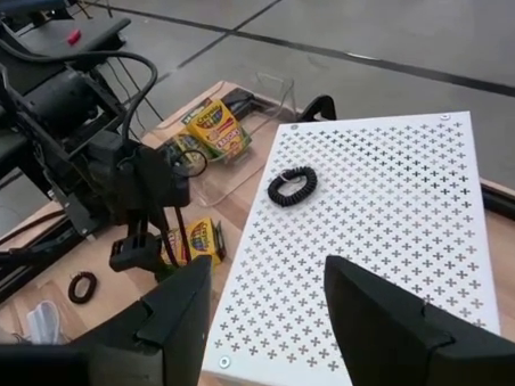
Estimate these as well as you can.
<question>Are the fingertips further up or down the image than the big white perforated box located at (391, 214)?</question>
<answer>The fingertips are further down in the image.</answer>
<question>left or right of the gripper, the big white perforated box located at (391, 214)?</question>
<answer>That's right.</answer>
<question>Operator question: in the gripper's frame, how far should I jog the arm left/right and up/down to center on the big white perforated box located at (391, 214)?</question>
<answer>Shift 13.7 cm to the right and 7.4 cm down.</answer>
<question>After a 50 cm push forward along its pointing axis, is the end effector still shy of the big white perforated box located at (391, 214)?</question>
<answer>no</answer>
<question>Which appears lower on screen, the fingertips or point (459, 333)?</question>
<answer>In the picture, point (459, 333) appears lower than the fingertips.</answer>
